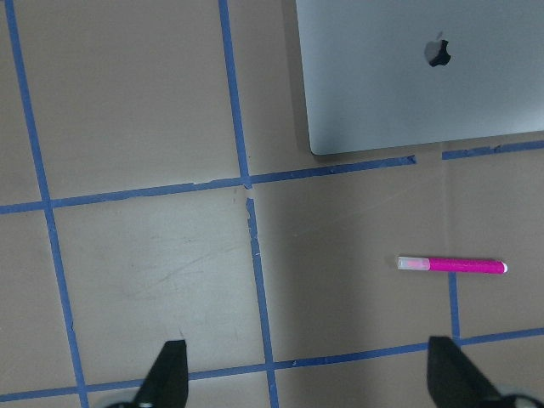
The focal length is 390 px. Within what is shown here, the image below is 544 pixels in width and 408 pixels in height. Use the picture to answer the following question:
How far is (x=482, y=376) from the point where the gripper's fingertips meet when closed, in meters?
0.067

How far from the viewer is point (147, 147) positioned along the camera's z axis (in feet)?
1.521

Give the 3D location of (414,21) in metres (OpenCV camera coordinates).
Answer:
(0.157, -0.207, 0.443)

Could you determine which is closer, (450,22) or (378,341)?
(450,22)

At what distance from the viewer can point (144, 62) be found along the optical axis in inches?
17.77

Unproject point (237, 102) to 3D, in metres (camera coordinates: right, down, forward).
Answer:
(-0.043, -0.120, 0.460)

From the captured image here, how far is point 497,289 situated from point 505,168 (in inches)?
5.97

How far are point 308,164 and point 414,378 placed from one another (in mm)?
309

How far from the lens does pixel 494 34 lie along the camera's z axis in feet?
1.462

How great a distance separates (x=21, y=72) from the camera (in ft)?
1.474

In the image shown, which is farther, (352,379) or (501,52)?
(352,379)

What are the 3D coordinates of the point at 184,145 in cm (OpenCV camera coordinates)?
(-10.6, -7.1, 46.4)

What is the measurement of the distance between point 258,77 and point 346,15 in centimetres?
11.9

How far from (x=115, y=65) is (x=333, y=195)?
295 millimetres

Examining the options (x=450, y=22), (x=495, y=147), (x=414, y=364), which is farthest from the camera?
(x=414, y=364)

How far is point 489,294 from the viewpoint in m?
0.496

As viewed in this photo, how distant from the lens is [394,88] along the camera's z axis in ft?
1.483

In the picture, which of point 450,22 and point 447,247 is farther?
point 447,247

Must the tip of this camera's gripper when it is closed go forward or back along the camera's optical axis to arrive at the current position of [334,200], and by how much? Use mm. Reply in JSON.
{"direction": "forward", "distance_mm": 316}

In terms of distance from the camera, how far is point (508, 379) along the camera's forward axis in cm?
51.2

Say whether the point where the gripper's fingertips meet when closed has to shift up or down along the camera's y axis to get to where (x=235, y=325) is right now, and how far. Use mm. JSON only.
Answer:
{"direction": "down", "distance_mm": 92}

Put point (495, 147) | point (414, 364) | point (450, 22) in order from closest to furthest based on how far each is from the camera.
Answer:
1. point (450, 22)
2. point (495, 147)
3. point (414, 364)

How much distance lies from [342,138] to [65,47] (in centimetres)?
33.2

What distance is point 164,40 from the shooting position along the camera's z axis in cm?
44.9

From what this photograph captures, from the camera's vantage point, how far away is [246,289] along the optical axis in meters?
0.489

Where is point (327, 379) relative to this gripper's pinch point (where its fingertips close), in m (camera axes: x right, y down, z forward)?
(0.056, 0.166, 0.346)

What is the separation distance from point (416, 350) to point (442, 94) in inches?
12.49
